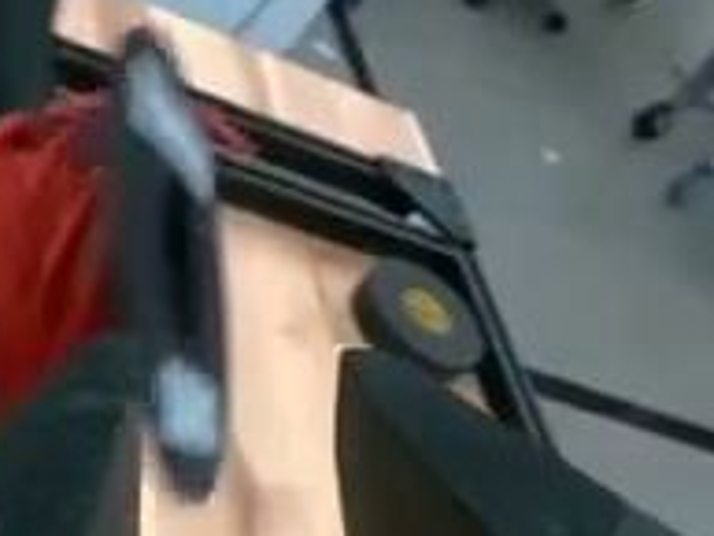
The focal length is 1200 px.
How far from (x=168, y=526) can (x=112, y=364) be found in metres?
0.407

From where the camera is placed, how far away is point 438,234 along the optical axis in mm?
750

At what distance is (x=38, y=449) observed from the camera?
79mm

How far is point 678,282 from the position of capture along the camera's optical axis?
3.024 metres

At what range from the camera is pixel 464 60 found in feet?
10.615

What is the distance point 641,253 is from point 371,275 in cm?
243.9

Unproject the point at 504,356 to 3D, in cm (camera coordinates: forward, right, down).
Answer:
(70.7, 7.9, 4.9)

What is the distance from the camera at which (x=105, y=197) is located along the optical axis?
0.516 ft

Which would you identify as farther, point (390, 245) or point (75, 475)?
point (390, 245)

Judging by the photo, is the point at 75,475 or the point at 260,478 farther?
the point at 260,478

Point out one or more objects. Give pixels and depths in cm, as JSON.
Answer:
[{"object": "red coil", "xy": [24, 249], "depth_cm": 15.8}]

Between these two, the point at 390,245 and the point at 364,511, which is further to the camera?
the point at 390,245

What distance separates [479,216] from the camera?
8.764 feet

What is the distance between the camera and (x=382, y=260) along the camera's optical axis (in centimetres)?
69.6

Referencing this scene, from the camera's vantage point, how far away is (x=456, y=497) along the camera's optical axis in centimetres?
8.0

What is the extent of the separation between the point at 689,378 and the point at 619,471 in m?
0.498

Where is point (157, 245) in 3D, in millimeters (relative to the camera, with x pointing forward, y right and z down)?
(158, -27, -3)
